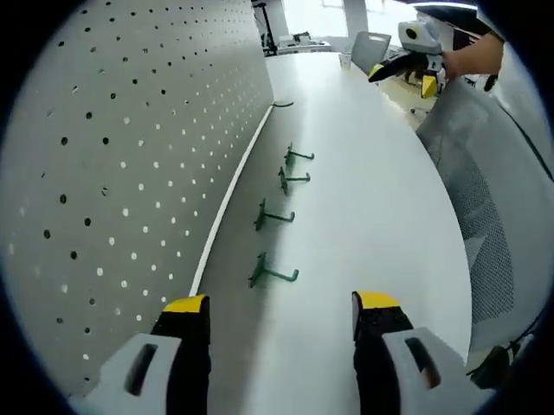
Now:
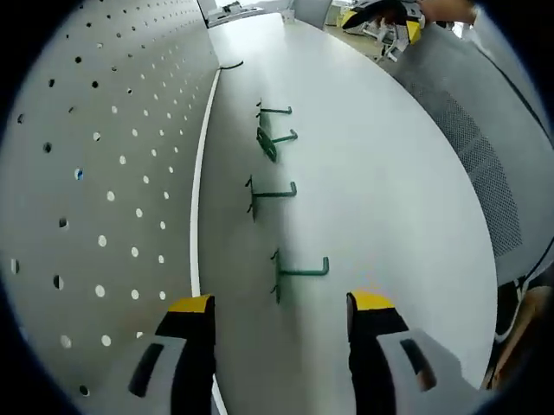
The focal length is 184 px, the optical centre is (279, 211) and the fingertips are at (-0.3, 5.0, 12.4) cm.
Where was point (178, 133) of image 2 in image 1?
[222, 157]
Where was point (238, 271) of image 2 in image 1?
[233, 259]
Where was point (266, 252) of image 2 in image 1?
[256, 253]
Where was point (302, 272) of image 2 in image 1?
[277, 274]
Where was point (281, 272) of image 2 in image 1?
[262, 269]
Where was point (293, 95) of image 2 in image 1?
[321, 144]
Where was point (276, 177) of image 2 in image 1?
[283, 206]
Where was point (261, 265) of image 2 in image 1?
[249, 259]
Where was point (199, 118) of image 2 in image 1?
[242, 148]
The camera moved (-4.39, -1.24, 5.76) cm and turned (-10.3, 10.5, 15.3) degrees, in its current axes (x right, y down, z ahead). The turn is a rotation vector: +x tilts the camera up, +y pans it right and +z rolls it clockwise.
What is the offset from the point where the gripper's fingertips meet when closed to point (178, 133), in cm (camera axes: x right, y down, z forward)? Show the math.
Match in image 1: (222, 157)
Lens distortion: too large to triangulate
Estimated depth ≈ 15.4 cm
Right of the camera ≈ -10.2 cm
Down from the camera ≈ -7.9 cm
Offset = (right, down, depth) - fingertips = (-10.2, -7.9, 15.4) - (-0.3, 5.0, 12.4) = (-9.9, -12.9, 3.0) cm
Would the fingertips close on that exact spot? no
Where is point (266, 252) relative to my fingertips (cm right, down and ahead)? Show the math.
Match in image 1: (256, 253)
Lens distortion: small
With the camera's turn undone = (256, 253) rotated by (10.3, -10.5, -15.3) degrees = (230, 229)
Shift in x = 230 - 266 = -36 px
Pixels from centre = 230 - 279 = -49 px
Depth = (focal length * move right - pixels from centre * move ahead) / shift = (184 * (-4.39) - (-49) * 5.76) / (-36) = (-807.76 - (-282.24)) / (-36) = -525.52 / (-36) = 14.6 cm
Right of the camera ≈ -1.1 cm
Down from the camera ≈ 3.4 cm
Offset = (right, down, depth) - fingertips = (-1.1, 3.4, 14.6) - (-0.3, 5.0, 12.4) = (-0.8, -1.6, 2.2) cm
Would the fingertips close on that exact spot? no
